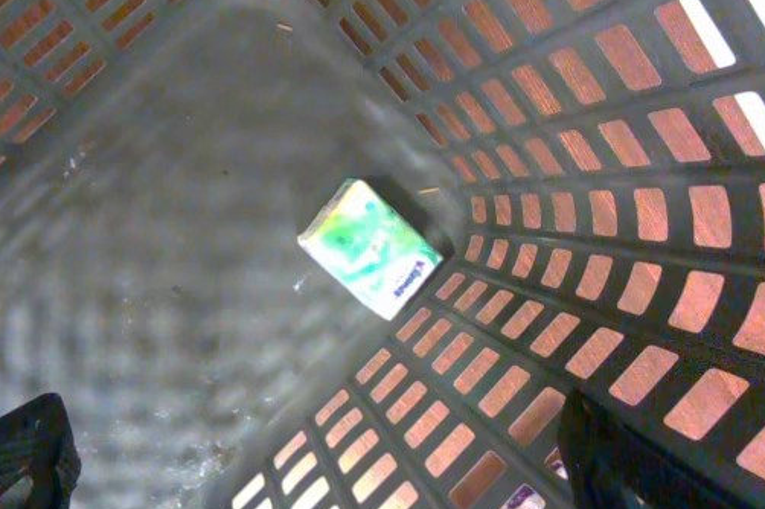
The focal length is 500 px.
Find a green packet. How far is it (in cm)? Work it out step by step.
Location: (358, 240)
Edges: (325, 208), (415, 290)
Size in pixels = sqrt((415 - 325)**2 + (290 - 208)**2) = 122 px
Actual size ~ 7.3 cm
Depth = focal length * actual size / size in pixels = 500 * 7.3 / 122 = 29.9 cm
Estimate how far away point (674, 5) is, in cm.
14.2
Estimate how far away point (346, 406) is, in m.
0.286
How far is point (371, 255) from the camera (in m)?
0.291
